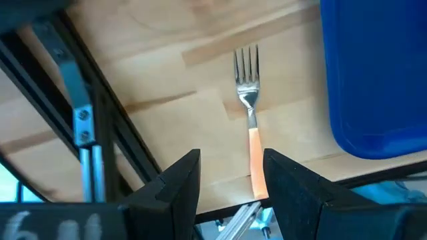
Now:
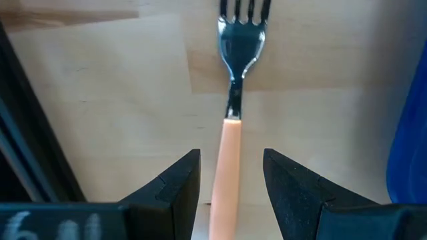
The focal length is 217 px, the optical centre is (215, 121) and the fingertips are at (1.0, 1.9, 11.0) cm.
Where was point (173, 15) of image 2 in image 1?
[214, 88]
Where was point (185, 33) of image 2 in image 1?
[221, 94]
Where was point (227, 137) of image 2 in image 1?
[252, 137]
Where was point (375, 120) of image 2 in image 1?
[323, 110]
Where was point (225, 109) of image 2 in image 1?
[248, 124]
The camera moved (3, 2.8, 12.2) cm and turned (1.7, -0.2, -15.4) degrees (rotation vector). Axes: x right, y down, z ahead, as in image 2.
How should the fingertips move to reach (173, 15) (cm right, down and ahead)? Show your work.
In image 1: (214, 88)
Lens distortion: small
Without the rotation = (214, 88) rotated by (-1.7, 0.2, 15.4) degrees = (223, 95)
Disparity in y = 95 - 15 = 80 px
Pixels from centre = 95 - 121 = -26 px
Depth = (focal length * move down - pixels from centre * move ahead) / disparity = (217 * 2.8 - (-26) * 12.2) / 80 = (607.6 - (-317.2)) / 80 = 924.8 / 80 = 11.6 cm
Right of the camera = (x - centre x) * depth / focal length = (173 - 215) * 11.6 / 217 = -2.2 cm
Down from the camera = (y - centre y) * depth / focal length = (15 - 121) * 11.6 / 217 = -5.7 cm
From the fingertips = (right, down, depth) - fingertips = (-2.2, -5.7, 11.6) - (1.0, 1.9, 11.0) = (-3.2, -7.6, 0.6) cm
Would the fingertips close on that exact spot? no
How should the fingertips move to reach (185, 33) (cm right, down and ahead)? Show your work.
In image 1: (221, 94)
Lens distortion: small
Without the rotation = (221, 94) rotated by (-1.7, 0.2, 15.4) degrees = (228, 103)
Disparity in y = 103 - 33 = 70 px
Pixels from centre = 103 - 121 = -18 px
Depth = (focal length * move down - pixels from centre * move ahead) / disparity = (217 * 2.8 - (-18) * 12.2) / 70 = (607.6 - (-219.6)) / 70 = 827.2 / 70 = 11.8 cm
Right of the camera = (x - centre x) * depth / focal length = (185 - 215) * 11.8 / 217 = -1.6 cm
Down from the camera = (y - centre y) * depth / focal length = (33 - 121) * 11.8 / 217 = -4.8 cm
From the fingertips = (right, down, depth) - fingertips = (-1.6, -4.8, 11.8) - (1.0, 1.9, 11.0) = (-2.6, -6.7, 0.8) cm
Would the fingertips close on that exact spot? no
